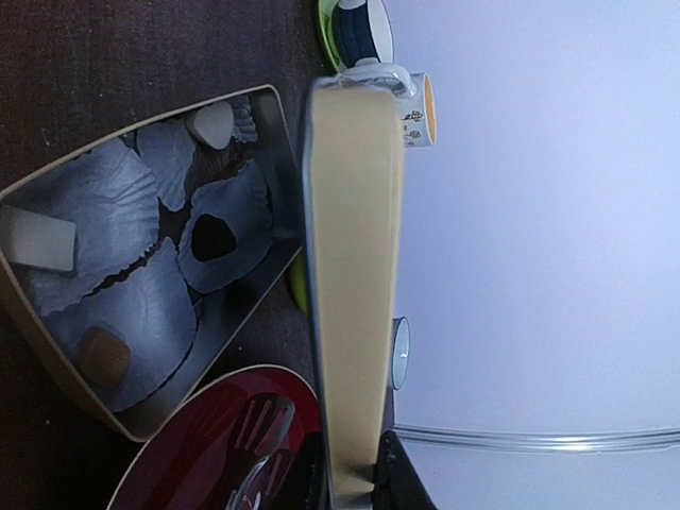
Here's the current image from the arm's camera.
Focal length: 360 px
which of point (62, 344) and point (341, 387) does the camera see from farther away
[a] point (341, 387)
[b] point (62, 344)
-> b
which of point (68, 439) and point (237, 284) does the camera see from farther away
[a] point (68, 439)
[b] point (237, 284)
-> b
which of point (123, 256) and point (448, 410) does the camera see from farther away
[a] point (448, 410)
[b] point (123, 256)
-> a
